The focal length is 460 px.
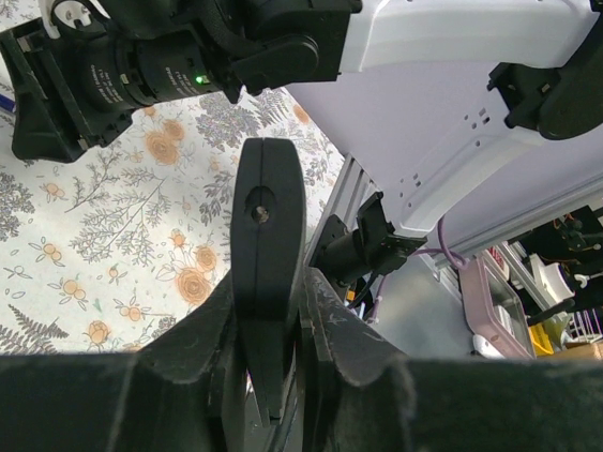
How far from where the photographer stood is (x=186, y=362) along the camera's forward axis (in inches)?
2.85

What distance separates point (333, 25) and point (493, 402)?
0.292m

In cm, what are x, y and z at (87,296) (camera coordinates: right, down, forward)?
(-18.2, 6.0, 38.4)

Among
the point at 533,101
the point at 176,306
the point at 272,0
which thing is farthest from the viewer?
the point at 176,306

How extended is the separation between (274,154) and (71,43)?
307 mm

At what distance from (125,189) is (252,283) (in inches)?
16.62

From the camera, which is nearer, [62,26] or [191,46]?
[191,46]

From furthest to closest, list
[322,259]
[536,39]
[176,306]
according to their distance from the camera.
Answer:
[322,259] > [176,306] > [536,39]

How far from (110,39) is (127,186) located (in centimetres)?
18.4

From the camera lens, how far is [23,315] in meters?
0.339

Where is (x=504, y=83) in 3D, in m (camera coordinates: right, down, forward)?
(0.185, -0.130, 0.423)

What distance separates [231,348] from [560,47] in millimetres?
366

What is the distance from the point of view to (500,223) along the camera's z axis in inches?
35.17

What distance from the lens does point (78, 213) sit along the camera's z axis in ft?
1.354

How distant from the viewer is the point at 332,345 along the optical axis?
83mm

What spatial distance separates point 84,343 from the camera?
364mm

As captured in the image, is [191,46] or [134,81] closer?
[191,46]

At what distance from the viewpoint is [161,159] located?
1.713 feet

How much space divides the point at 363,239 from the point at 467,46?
1.012 feet

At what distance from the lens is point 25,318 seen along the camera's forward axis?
1.111 feet

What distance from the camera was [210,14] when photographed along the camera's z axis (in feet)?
0.912

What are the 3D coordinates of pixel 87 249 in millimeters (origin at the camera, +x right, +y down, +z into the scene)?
(-191, 21, 403)

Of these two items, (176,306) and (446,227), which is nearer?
(176,306)
